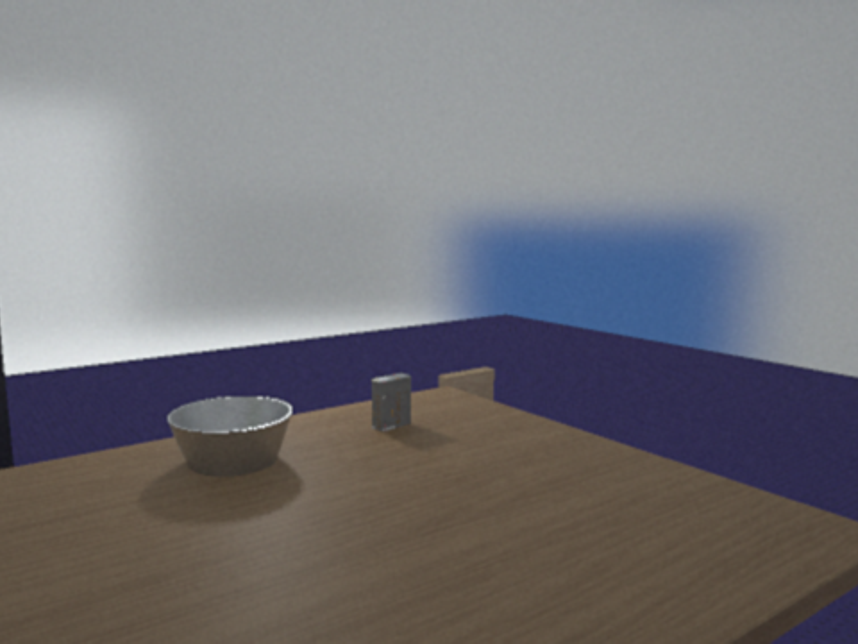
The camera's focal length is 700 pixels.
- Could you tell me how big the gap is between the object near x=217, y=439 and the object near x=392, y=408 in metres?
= 0.16
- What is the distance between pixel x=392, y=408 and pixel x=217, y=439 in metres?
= 0.32
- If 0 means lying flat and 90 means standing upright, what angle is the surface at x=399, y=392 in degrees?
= 90
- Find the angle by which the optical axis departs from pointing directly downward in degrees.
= 81
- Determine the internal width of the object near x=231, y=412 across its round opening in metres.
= 0.17
